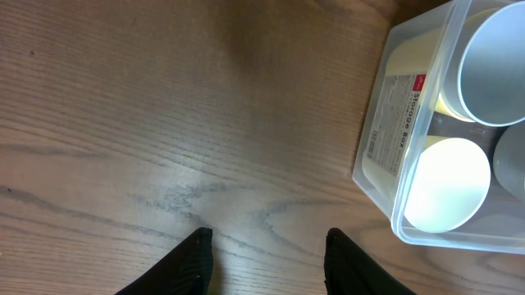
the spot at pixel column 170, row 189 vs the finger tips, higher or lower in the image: higher
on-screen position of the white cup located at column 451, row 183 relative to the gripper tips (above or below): above
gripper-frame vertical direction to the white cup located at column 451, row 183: down
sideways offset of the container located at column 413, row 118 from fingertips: right: 10.5 cm
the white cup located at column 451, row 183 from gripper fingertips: 18.3 cm
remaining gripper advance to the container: 10.7 cm
